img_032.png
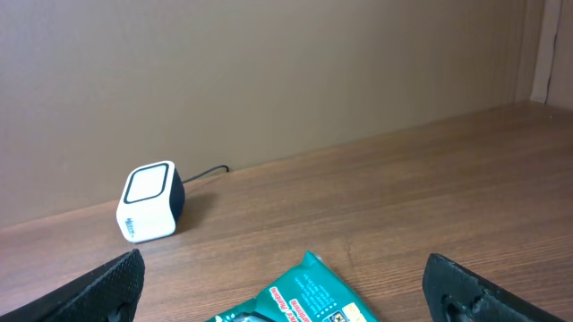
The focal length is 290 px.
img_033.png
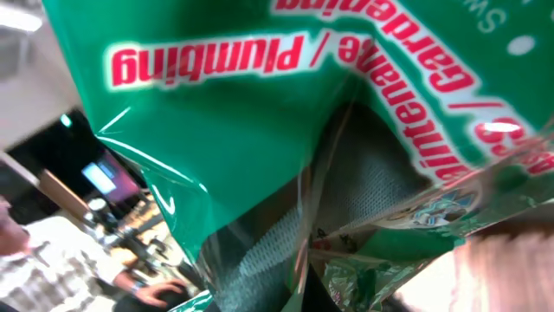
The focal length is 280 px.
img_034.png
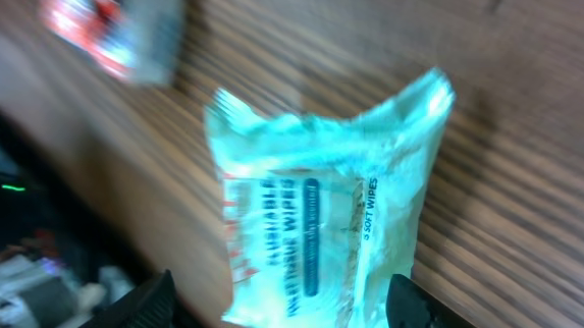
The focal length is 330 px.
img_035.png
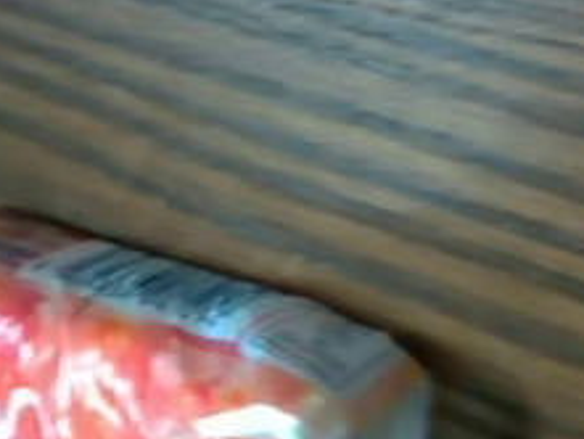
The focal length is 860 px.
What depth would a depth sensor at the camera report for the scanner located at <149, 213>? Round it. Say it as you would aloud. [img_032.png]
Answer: Forty-five centimetres
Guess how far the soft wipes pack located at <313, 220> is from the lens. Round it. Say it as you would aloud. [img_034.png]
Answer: Eleven centimetres
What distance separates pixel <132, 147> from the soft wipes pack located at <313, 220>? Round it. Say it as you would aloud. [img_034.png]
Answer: Seventeen centimetres
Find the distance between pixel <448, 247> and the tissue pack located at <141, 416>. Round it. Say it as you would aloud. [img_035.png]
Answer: Four centimetres
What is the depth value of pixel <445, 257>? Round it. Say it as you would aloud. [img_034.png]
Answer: Thirteen centimetres
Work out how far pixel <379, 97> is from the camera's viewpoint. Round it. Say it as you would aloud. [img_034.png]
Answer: Twelve centimetres
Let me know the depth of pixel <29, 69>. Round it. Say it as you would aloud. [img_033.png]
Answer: Two hundred twenty-eight centimetres
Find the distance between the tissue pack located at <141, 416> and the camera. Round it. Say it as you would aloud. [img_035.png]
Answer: Nine centimetres
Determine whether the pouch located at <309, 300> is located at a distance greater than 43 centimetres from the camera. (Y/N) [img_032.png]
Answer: N
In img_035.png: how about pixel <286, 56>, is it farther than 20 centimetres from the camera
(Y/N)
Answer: N
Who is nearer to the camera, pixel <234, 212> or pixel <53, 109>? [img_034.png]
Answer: Pixel <234, 212>
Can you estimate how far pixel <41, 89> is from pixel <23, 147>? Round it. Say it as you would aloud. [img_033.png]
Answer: Fifty-one centimetres
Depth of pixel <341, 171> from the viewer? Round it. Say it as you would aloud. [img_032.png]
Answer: Fifty-three centimetres
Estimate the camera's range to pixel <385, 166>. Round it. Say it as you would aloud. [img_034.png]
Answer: Nine centimetres
